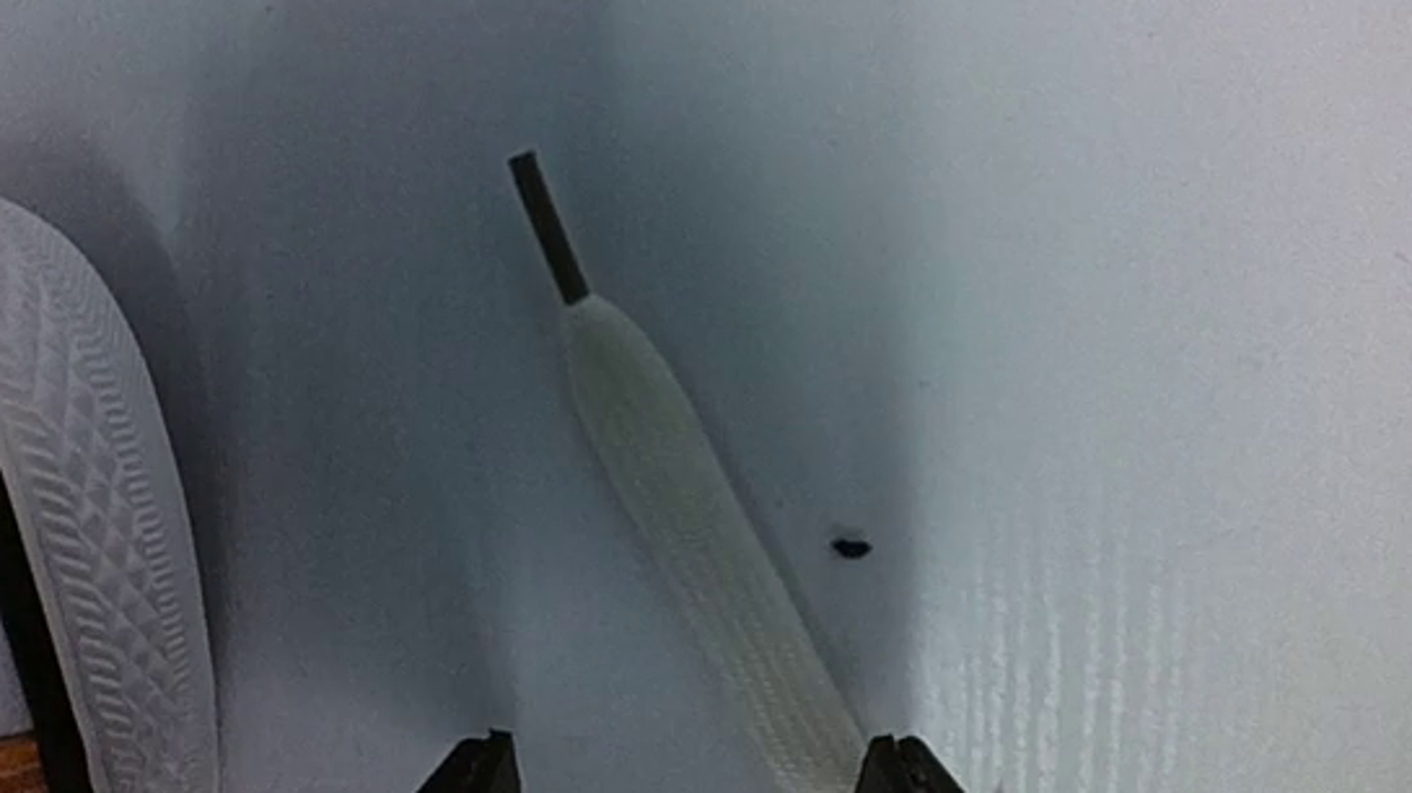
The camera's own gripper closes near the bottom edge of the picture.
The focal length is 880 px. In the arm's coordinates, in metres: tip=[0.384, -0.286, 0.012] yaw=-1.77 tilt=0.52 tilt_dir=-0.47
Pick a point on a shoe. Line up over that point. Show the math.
Shoe: at (53, 646)
Spot straight below the gripper: (691, 738)
Offset right in the image ≈ -0.064 m
Offset up in the image ≈ 0.021 m
Image right, in the arm's axes = (cos(yaw), sin(yaw)) = (cos(-1.77), sin(-1.77)) = (-0.198, -0.980)
Image up, in the arm's axes = (-sin(yaw), cos(yaw)) = (0.980, -0.198)
Move = offset right × image right + offset up × image up = -0.064 × (-0.198, -0.980) + 0.021 × (0.980, -0.198) = (0.033, 0.059) m
Goal = tip + move = (0.384, -0.286) + (0.033, 0.059) = (0.417, -0.227) m
Length of the move = √(0.033² + 0.059²) = 0.068 m
Lined up already (within 0.02 m)? 0.068 ≥ 0.02, so no
